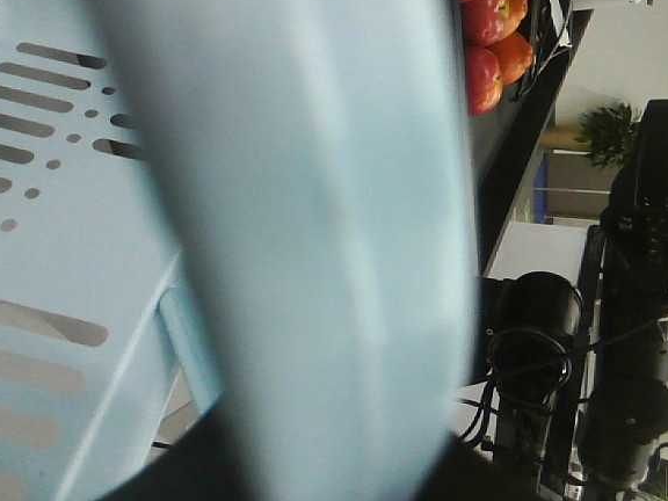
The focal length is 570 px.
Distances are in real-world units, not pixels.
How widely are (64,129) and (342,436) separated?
0.740 ft

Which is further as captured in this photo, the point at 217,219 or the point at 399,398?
the point at 399,398

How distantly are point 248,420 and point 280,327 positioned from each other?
31 mm

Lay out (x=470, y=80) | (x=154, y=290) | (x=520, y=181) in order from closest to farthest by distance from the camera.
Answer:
(x=154, y=290)
(x=470, y=80)
(x=520, y=181)

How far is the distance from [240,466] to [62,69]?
0.265m

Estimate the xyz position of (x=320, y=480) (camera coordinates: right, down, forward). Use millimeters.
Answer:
(-2, 38, 98)

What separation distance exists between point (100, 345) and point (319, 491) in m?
0.128

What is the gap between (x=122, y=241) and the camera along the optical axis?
0.220 meters

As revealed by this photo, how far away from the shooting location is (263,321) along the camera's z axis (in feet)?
0.262

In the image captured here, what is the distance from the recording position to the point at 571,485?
0.461 m

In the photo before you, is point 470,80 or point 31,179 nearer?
point 31,179

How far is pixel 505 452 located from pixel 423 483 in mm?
486

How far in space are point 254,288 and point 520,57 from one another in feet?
3.172

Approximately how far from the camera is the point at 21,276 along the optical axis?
20.9 centimetres

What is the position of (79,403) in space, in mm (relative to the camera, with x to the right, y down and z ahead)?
(-82, 49, 187)

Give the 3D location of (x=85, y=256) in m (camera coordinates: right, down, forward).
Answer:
(-0.094, 0.002, 0.215)

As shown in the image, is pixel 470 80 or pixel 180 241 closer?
pixel 180 241

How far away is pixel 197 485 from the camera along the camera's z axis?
65mm

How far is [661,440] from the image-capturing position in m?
0.414

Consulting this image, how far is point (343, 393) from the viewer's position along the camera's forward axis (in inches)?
3.65

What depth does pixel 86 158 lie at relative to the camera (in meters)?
0.247

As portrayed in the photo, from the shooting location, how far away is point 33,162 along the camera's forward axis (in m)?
0.242

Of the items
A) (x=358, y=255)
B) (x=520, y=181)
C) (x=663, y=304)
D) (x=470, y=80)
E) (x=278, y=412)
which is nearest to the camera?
(x=358, y=255)
